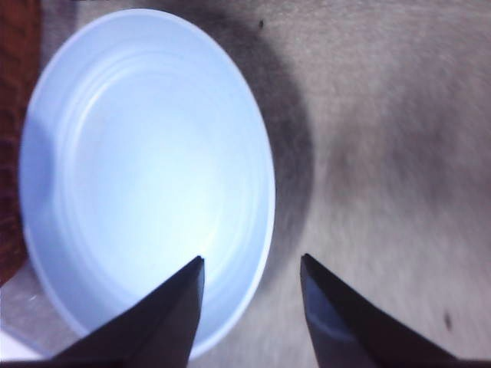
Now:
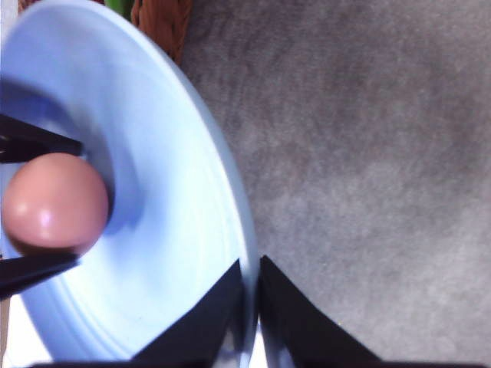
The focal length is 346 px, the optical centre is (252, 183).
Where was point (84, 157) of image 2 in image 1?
out of view
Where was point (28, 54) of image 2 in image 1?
out of view
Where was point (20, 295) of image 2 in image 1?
out of view
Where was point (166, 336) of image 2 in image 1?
on the gripper
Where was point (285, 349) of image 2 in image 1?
on the gripper
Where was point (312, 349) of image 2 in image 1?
on the gripper
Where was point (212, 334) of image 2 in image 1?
on the gripper
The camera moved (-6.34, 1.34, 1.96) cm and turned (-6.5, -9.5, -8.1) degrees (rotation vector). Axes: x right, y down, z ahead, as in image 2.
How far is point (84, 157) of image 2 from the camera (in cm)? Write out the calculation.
In image 1: out of view, so can't triangulate
Estimated depth ≈ 19.5 cm
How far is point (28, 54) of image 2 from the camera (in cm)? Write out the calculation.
In image 1: out of view, so can't triangulate
Estimated depth ≈ 15.8 cm
